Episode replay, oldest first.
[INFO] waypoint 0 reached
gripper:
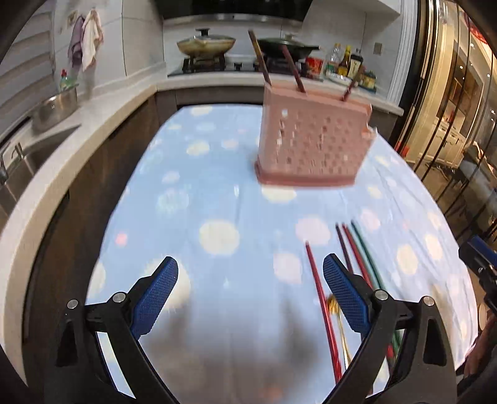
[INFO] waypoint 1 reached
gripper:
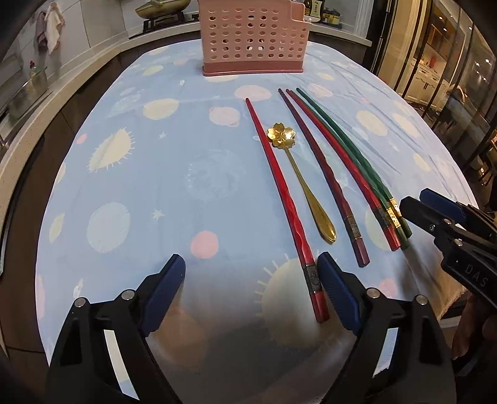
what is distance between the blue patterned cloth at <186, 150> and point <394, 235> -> ~7.8 inches.
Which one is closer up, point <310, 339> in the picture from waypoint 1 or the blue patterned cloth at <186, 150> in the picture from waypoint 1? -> Point <310, 339> in the picture from waypoint 1.
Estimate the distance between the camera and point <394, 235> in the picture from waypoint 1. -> ~4.8 inches.
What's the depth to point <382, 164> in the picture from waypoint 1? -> ~6.6 inches.
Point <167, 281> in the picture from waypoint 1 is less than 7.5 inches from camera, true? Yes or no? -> Yes.
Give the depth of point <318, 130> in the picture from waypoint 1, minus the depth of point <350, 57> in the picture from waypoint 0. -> -25.1 inches.
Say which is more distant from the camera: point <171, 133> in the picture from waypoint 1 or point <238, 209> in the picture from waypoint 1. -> Point <171, 133> in the picture from waypoint 1.
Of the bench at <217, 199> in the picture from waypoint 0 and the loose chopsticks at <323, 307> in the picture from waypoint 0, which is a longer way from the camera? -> The bench.
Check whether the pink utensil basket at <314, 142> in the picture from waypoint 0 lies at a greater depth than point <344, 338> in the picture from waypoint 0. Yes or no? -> Yes.
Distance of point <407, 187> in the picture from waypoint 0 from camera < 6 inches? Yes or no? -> No.
